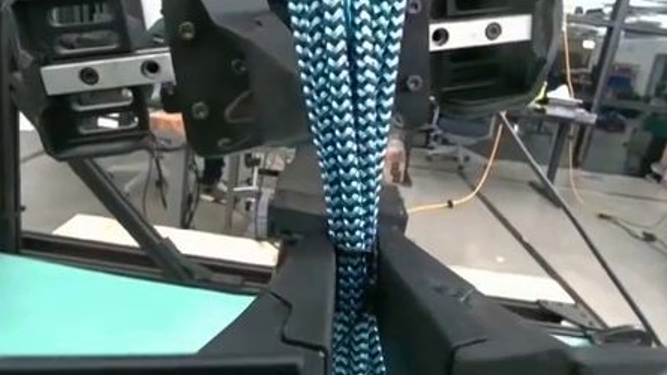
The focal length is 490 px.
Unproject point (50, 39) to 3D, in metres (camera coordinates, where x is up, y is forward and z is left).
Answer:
(0.051, 0.164, 0.099)

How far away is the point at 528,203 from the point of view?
3.81 meters

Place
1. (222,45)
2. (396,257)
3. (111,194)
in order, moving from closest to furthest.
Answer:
(396,257) → (222,45) → (111,194)

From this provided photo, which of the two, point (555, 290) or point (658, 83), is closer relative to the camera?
point (555, 290)

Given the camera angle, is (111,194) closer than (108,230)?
Yes

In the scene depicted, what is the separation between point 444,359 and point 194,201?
1824mm

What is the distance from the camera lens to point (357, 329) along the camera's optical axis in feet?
0.31

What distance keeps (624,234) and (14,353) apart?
12.450 ft

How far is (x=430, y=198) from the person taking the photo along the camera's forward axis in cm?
362.7

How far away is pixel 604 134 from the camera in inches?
180.92

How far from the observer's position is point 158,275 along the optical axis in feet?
1.93

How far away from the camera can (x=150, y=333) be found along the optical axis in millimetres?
486

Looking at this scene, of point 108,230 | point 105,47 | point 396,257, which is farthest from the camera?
point 108,230

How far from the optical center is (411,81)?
6.46 inches

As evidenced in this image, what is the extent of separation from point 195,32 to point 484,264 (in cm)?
273.4

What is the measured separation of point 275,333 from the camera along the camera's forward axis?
0.06 metres

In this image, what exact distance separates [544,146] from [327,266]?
4622 mm

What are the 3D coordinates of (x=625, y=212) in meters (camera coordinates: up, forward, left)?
(-0.190, 3.836, -2.259)

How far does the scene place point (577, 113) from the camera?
3559 millimetres

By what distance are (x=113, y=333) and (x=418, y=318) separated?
0.48 m

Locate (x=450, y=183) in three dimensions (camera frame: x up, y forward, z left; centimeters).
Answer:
(3.3, 402.6, -95.2)

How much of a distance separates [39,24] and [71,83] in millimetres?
23

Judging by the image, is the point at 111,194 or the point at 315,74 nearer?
the point at 315,74
